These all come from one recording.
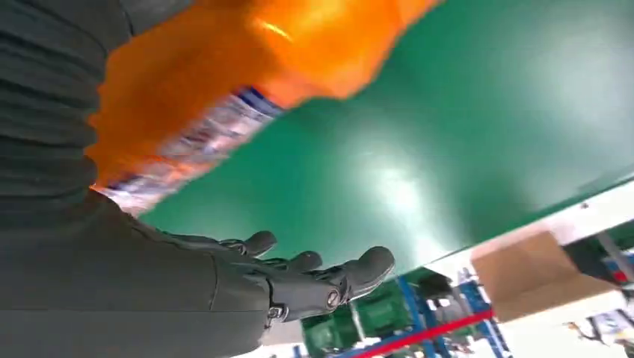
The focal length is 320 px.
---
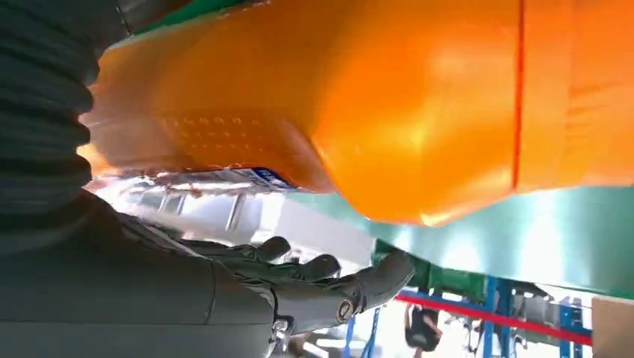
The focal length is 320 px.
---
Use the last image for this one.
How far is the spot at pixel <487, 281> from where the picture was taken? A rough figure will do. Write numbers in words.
two thousand one hundred sixty-six millimetres

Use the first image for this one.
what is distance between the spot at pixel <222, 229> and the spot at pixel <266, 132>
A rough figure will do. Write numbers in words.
one hundred fifty millimetres

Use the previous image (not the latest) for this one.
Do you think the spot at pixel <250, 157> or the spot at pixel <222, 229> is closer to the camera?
the spot at pixel <250, 157>

